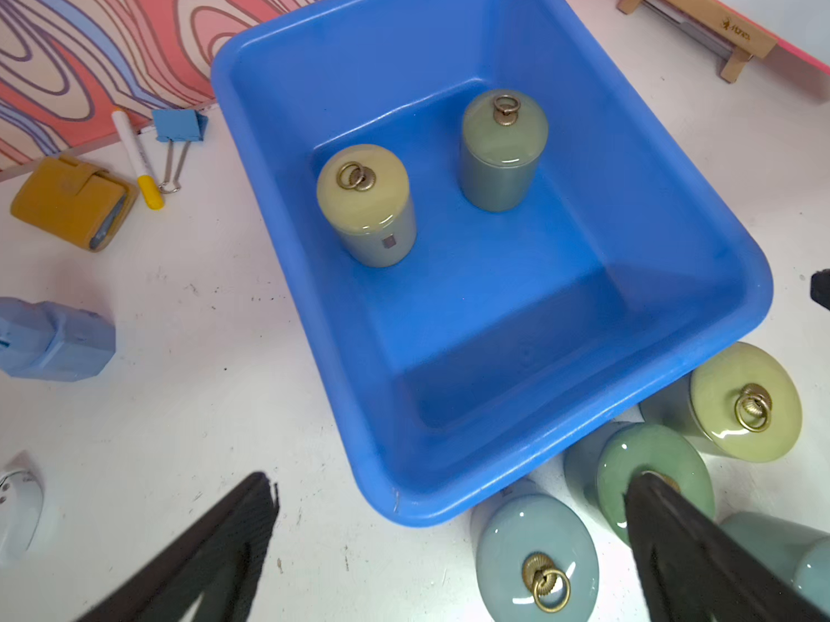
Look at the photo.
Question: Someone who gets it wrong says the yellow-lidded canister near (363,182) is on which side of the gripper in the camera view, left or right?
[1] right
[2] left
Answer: [1]

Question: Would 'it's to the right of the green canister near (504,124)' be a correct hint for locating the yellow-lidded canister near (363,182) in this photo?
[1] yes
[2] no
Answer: [2]

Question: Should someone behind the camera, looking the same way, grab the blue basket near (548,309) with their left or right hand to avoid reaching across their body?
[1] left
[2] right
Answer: [2]

